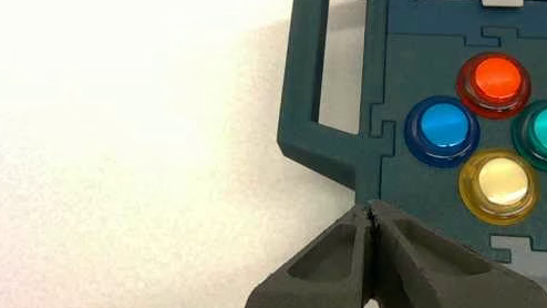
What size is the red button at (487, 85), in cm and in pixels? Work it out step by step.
Real size ≈ 3.1 cm
Opposite edges: (456, 85), (529, 85)
Apparent size = 529 - 456 = 73 px
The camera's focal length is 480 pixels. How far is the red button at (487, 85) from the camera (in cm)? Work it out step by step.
Distance = focal length · real size / apparent size = 480 · 3.1 / 73 = 20.4 cm
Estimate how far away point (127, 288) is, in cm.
27.9
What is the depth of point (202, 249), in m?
0.285
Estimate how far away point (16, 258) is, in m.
0.289
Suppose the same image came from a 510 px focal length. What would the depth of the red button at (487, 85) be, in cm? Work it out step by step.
Distance = focal length · real size / apparent size = 510 · 3.1 / 73 = 21.7 cm
